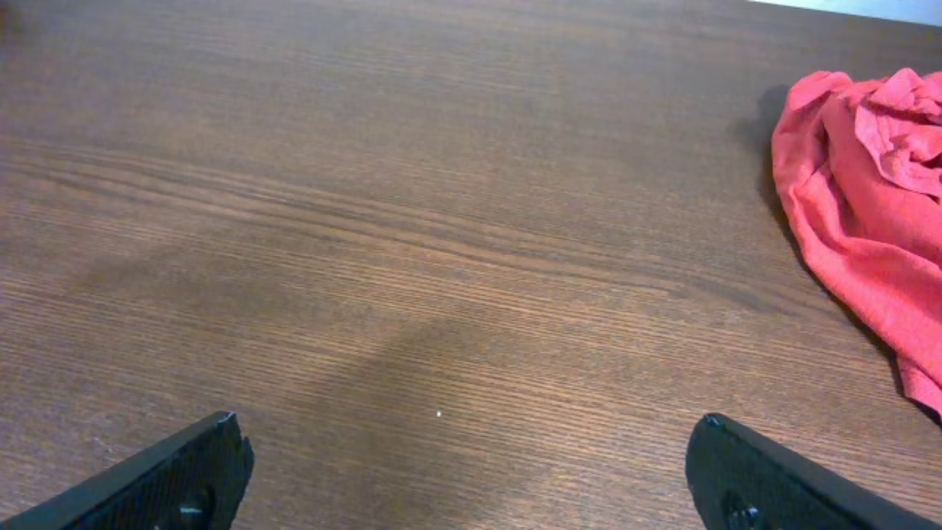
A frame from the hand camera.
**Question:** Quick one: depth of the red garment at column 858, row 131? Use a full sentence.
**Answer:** The red garment has a depth from the camera of 26.9 cm.

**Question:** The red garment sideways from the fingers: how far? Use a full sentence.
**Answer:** The sideways correction needed to align the end effector with the red garment is 22.2 cm to the right.

